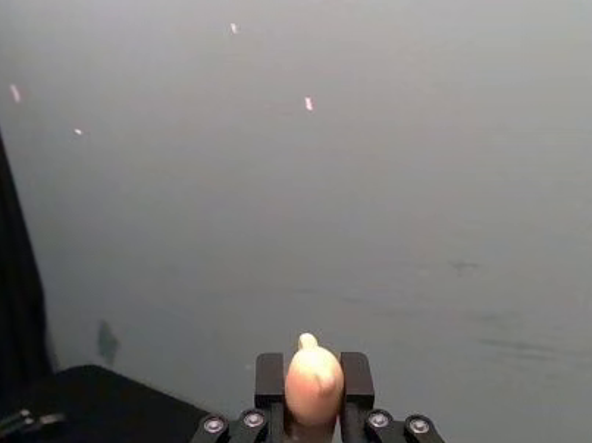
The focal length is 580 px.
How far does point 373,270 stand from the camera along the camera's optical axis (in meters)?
0.510

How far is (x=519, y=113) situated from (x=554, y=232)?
84mm

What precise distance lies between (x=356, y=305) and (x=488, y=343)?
0.126m

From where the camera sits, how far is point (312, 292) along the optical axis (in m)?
0.570

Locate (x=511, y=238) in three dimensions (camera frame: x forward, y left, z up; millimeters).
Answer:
(417, -154, -12)

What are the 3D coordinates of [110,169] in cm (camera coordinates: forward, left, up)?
(76.8, 24.8, 7.0)

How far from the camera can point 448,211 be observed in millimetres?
445

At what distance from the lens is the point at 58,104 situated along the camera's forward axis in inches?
32.41

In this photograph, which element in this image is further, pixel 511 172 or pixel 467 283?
pixel 467 283

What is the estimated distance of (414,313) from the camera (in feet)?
1.615

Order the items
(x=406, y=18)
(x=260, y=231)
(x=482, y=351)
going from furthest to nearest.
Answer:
(x=260, y=231), (x=482, y=351), (x=406, y=18)

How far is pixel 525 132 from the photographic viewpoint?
1.283 ft

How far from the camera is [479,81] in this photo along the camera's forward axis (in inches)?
15.85

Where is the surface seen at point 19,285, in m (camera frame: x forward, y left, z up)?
(0.996, 0.478, -0.111)

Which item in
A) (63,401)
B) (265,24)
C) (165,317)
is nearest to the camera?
(265,24)

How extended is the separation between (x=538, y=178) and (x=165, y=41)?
42.3 centimetres

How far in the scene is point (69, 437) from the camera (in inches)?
28.68

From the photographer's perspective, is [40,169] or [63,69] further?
[40,169]

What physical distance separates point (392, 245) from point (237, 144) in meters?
0.199

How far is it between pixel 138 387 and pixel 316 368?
2.439 ft

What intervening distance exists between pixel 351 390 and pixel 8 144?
0.990 m

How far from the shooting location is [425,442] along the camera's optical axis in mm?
132

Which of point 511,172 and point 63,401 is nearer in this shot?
point 511,172
